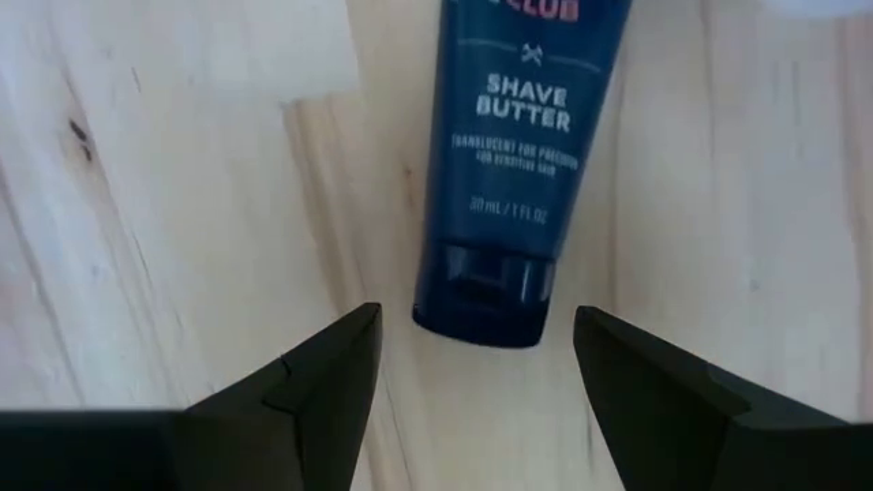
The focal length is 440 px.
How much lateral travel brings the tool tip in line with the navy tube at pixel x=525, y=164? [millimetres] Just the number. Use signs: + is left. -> -7
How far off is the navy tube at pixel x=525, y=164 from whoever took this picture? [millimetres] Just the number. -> 87
